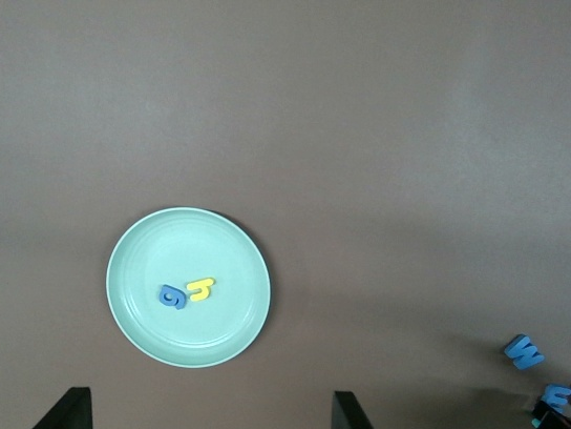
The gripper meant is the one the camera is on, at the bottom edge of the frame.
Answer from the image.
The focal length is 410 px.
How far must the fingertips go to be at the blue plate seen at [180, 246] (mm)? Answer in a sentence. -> The straight-line distance between the gripper tips and the blue plate is 346 mm.
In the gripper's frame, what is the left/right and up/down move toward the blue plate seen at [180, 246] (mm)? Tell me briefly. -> Shift 61 mm left and 45 mm up.
